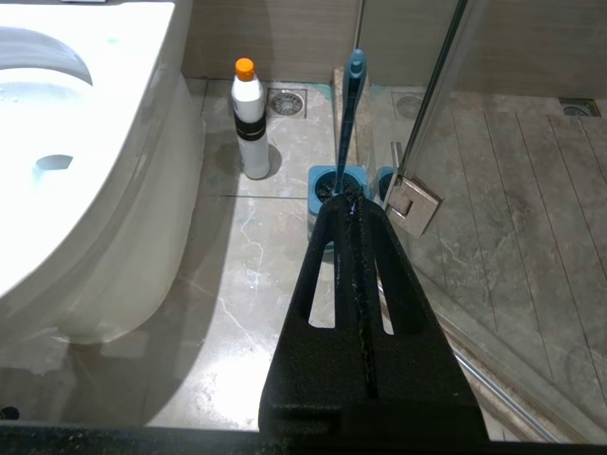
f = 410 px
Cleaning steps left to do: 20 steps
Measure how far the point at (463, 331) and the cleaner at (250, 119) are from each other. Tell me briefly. The distance from the point at (463, 331) to the cleaner at (250, 119) is 53 cm.
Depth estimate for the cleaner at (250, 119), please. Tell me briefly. The depth of the cleaner at (250, 119) is 73 cm.
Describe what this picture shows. A black gripper reaches down over a tiled bathroom floor, with a white toilet on the left, a white bottle with an orange cap, a blue brush in a blue holder, and a glass shower door on the right.
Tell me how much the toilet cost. I can't tell from the photo what the toilet cost.
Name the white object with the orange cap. A plastic bottle.
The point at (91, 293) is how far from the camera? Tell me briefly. The camera is separated from the point at (91, 293) by 56 cm.
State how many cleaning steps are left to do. There are 20 steps left to do.
